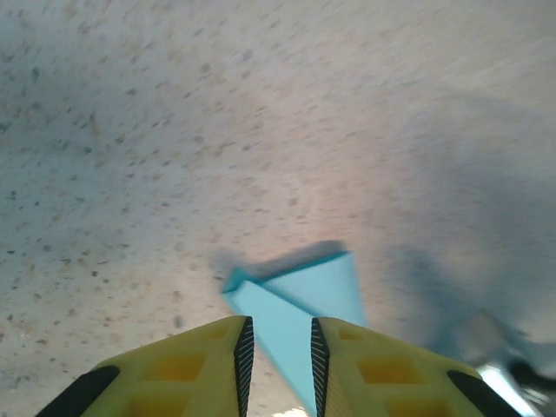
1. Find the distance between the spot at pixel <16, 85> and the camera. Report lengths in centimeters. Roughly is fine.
It's 13 cm away.
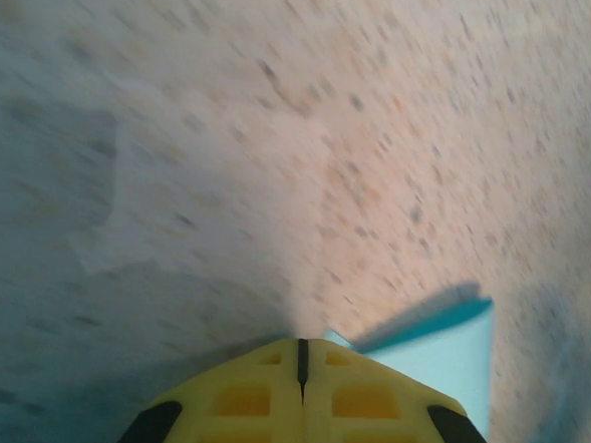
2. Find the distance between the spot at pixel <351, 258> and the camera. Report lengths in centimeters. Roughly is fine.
It's 10 cm away.
